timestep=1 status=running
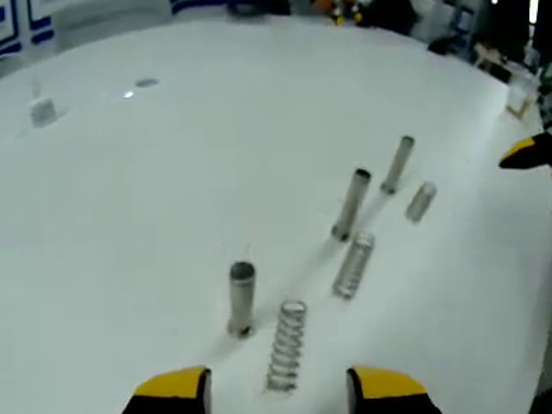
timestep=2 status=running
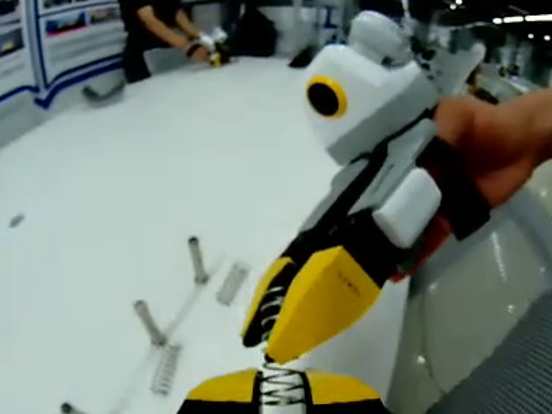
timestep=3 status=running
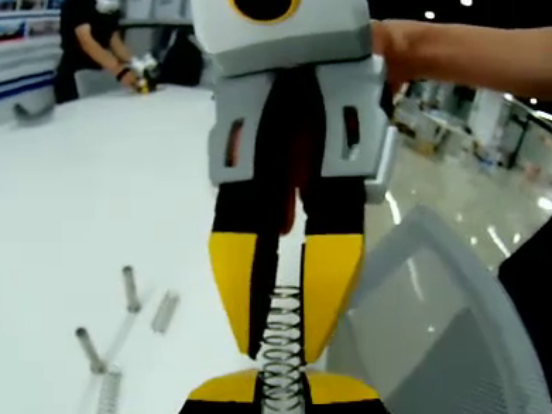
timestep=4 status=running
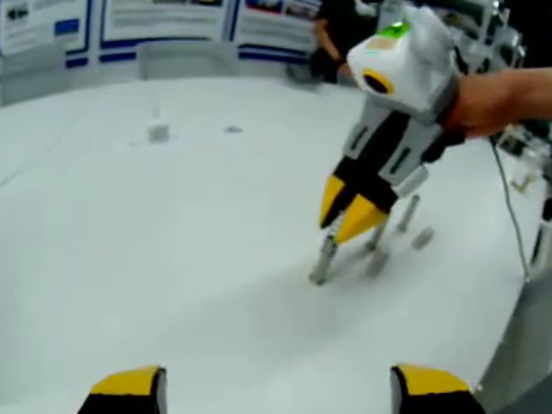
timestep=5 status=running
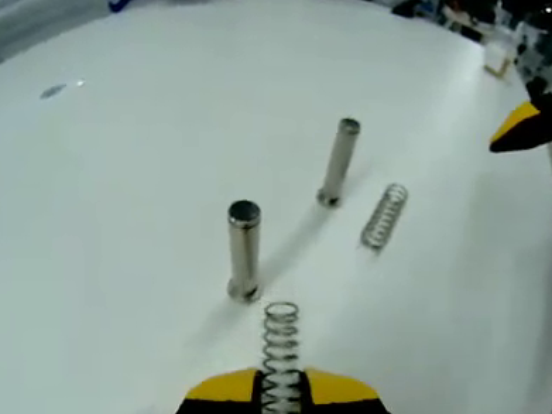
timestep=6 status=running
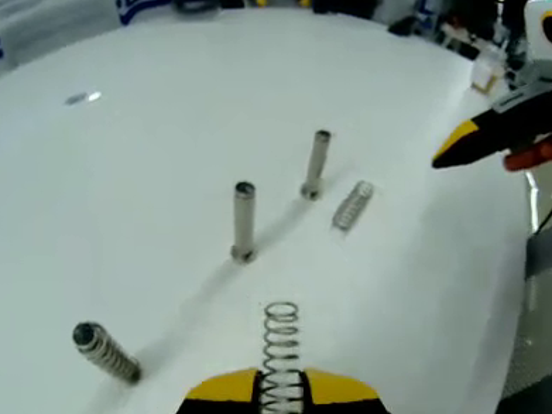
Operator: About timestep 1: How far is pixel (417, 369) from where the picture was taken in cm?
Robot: 14.9 centimetres
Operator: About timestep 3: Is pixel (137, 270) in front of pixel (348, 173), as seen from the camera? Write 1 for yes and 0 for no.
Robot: 0
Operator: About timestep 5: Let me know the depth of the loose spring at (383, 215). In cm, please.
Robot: 18.4 centimetres
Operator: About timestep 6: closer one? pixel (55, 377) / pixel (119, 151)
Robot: pixel (55, 377)
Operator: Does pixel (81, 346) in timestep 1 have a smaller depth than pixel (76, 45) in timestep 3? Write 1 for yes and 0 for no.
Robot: 1
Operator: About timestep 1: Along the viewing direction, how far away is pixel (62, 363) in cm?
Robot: 12.5 centimetres
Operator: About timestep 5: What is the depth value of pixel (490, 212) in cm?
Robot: 20.5 centimetres
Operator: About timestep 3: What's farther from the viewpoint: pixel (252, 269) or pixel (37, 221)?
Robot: pixel (37, 221)
